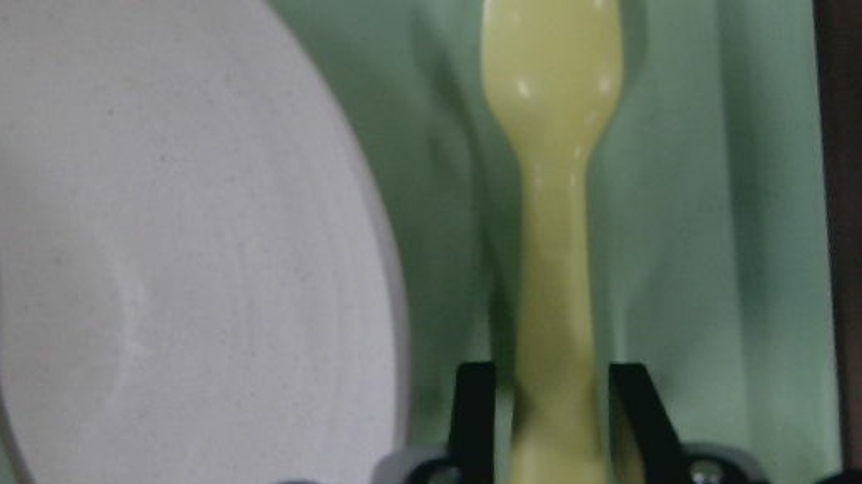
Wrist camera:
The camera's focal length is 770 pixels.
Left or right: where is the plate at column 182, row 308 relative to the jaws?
Left
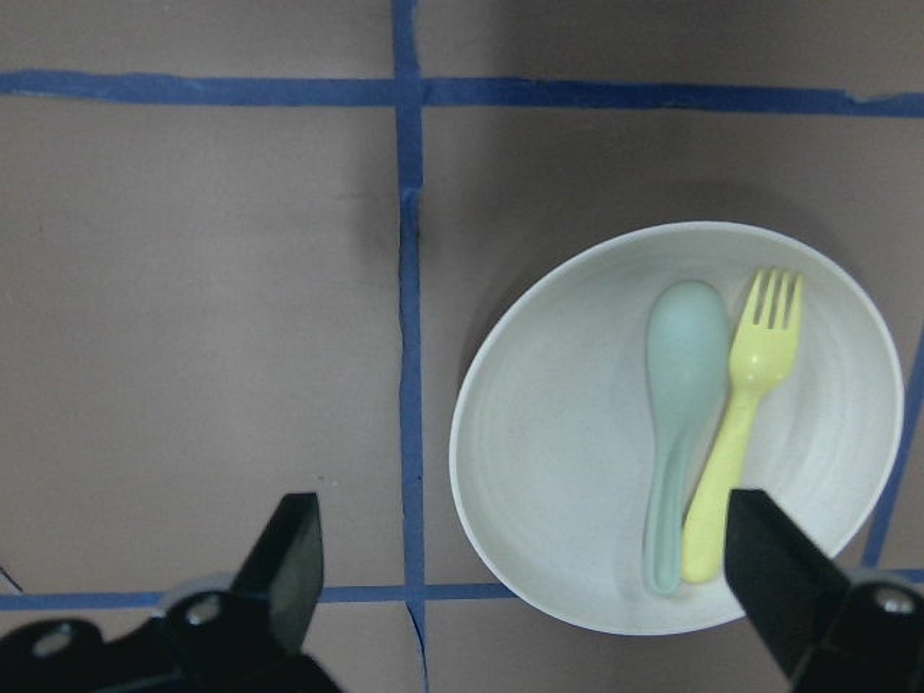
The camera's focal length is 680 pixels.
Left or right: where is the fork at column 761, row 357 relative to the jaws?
Right
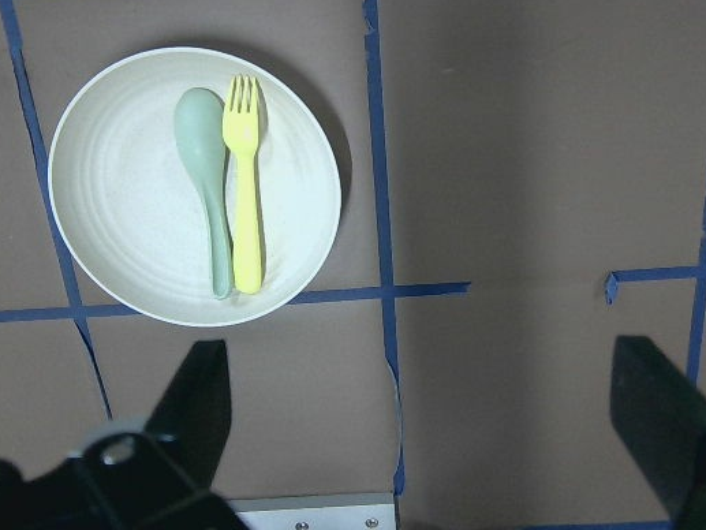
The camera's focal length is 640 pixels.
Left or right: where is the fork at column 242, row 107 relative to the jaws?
Left
